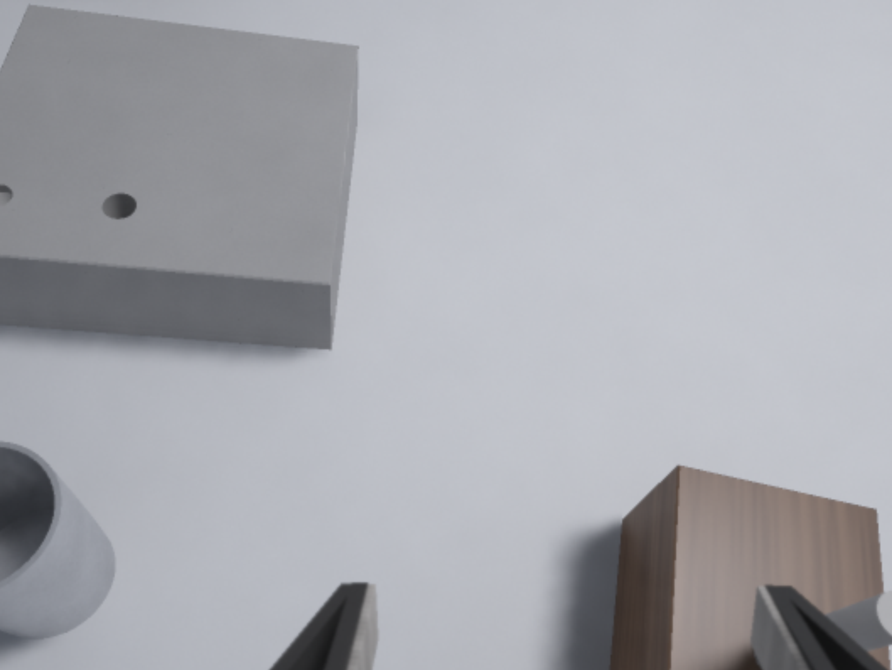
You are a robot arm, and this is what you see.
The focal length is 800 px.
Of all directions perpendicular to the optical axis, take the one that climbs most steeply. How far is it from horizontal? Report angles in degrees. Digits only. 30
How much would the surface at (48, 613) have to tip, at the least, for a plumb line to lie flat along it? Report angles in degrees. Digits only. 1
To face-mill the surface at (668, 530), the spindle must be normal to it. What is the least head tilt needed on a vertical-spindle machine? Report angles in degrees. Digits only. 88
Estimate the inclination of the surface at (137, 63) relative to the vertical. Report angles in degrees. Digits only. 90
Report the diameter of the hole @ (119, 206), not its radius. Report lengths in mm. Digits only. 9
